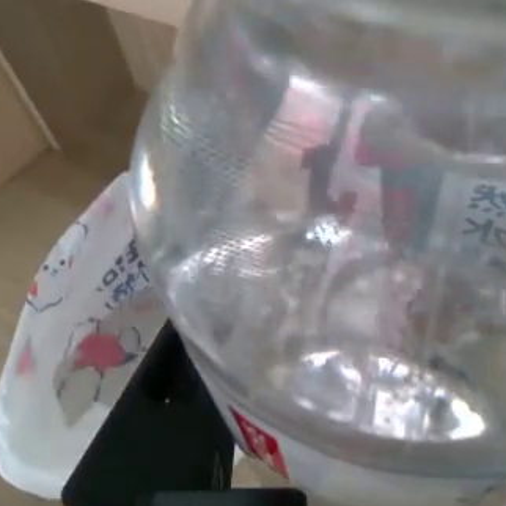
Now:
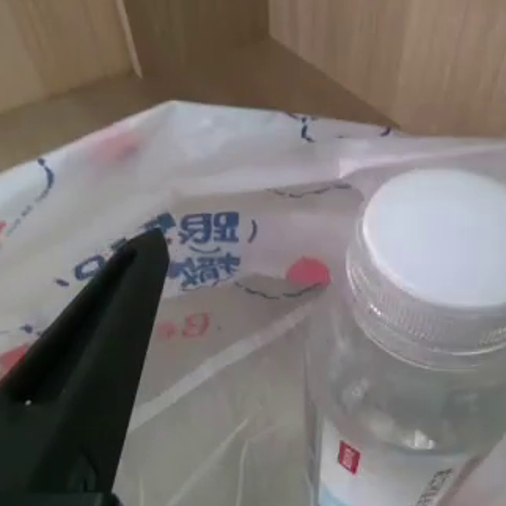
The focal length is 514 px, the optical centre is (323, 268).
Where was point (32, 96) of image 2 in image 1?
out of view
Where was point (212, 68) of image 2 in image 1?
[107, 129]
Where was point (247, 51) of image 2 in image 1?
[125, 108]
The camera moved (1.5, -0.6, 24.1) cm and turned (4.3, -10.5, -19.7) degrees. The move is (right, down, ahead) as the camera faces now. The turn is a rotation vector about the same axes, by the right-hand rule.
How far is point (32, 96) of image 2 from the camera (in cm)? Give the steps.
Match in image 1: out of view, so can't triangulate
Depth by eye ≈ 46.1 cm
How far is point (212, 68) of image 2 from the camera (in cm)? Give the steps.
Match in image 1: (107, 129)
Lens distortion: small
With the camera's turn undone = (107, 129) rotated by (-4.3, 10.5, 19.7) degrees = (260, 130)
Parallax in y = 130 - 68 = 62 px
Pixels from centre = 130 - 268 = -138 px
Depth = (focal length * move down - pixels from centre * move ahead) / parallax = (514 * (-0.6) - (-138) * 24.1) / 62 = (-308.4 - (-3325.8)) / 62 = 3017.4 / 62 = 48.7 cm
